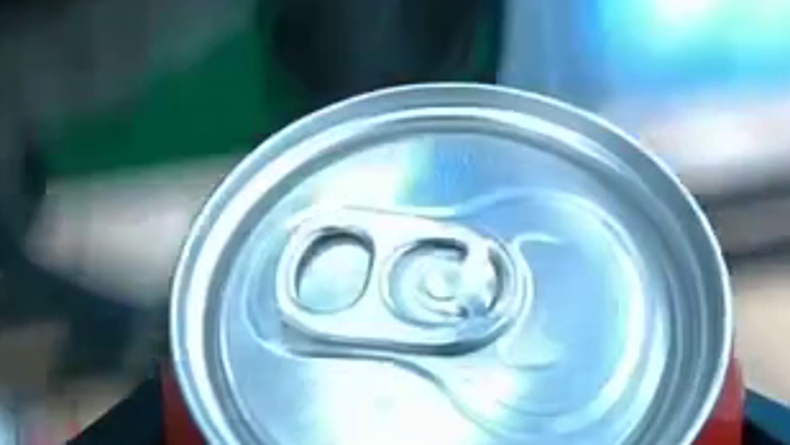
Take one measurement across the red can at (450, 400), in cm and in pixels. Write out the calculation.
Physical span ≈ 5.7 cm
Opposite edges: (167, 383), (741, 418)
Span in pixels = √((741 - 167)² + (418 - 383)²) = 575 px
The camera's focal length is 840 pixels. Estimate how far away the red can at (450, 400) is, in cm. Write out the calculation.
Distance = focal length × physical span / span in pixels = 840 × 5.7 / 575 = 8.3 cm
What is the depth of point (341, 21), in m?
0.192
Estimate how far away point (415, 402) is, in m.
0.078
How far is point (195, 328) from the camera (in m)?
0.083
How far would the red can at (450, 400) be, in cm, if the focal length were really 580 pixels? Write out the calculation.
Distance = focal length × physical span / span in pixels = 580 × 5.7 / 575 = 5.7 cm
